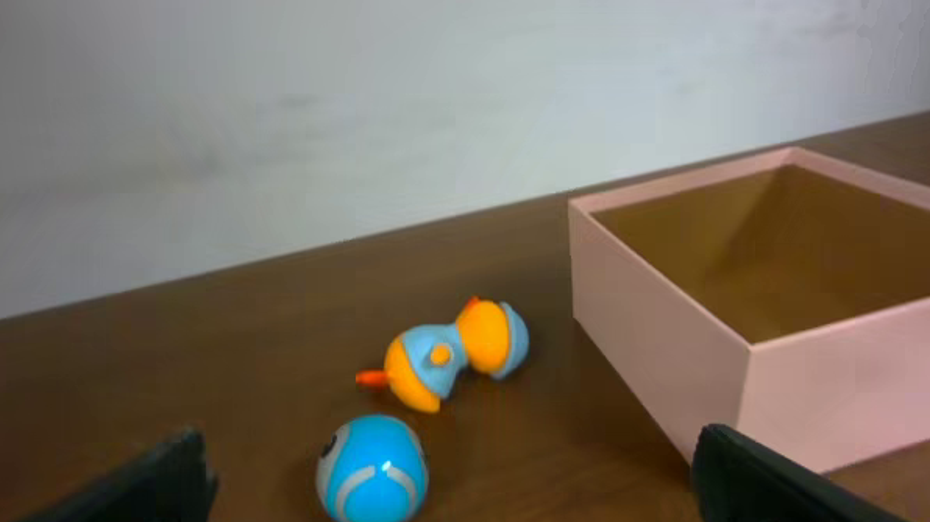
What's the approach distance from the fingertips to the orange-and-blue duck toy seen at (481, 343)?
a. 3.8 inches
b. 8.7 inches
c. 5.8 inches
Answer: b
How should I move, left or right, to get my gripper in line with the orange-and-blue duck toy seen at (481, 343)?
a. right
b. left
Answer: a
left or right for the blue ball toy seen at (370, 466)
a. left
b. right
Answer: a
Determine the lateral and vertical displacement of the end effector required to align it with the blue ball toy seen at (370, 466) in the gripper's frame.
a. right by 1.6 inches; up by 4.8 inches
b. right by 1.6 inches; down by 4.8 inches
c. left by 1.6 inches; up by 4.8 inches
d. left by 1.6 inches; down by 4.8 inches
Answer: d
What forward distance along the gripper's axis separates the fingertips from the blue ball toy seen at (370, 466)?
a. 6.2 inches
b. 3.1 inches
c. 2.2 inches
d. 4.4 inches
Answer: d
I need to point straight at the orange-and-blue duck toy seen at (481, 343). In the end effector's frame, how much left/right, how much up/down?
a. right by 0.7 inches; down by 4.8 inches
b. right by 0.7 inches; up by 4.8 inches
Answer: a
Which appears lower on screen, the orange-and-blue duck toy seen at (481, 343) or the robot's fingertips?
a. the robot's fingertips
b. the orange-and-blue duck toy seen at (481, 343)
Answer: a
